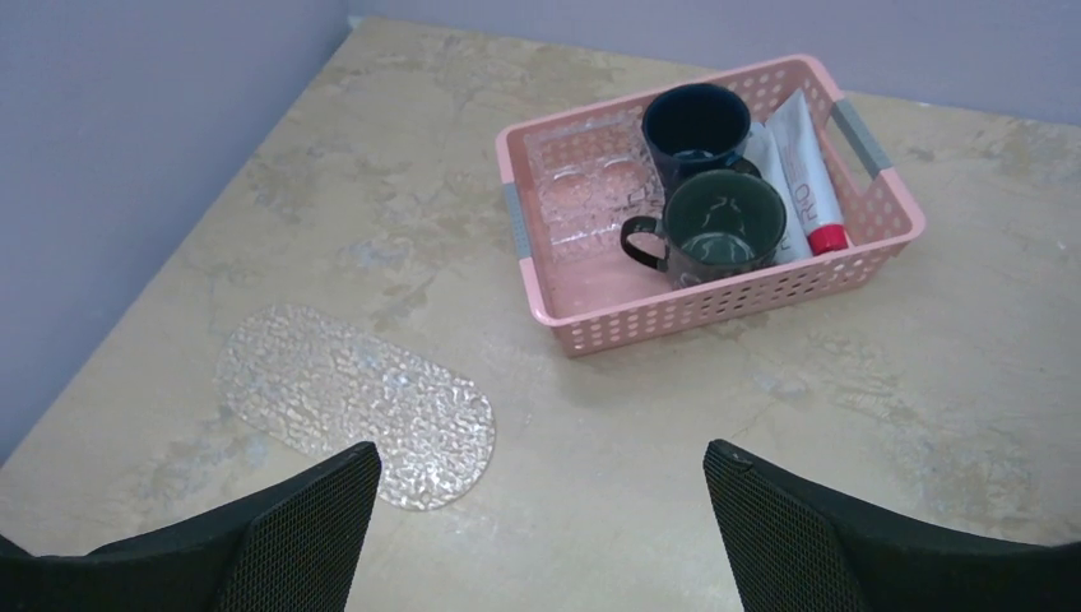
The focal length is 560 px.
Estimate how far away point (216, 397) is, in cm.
51.2
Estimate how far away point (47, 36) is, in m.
0.483
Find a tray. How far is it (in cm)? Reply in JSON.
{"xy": [575, 165], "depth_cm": 53.6}
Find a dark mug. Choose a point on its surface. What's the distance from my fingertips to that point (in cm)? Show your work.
Where the fingertips would meet: pixel (541, 449), depth ≈ 14.6 cm
Dark mug: pixel (718, 226), depth ≈ 45.4 cm
Forward = object depth - fingertip depth = 45.4 - 14.6 = 30.8 cm
Right of the fingertips ≈ 14.0 cm
Down from the fingertips ≈ -10.7 cm
Total distance = √(forward² + right² + down²) = √(30.8² + 14.0² + (-10.7)²) = 35.5 cm
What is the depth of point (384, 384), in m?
0.492
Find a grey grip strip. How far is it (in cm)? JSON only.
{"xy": [849, 121], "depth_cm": 44.9}
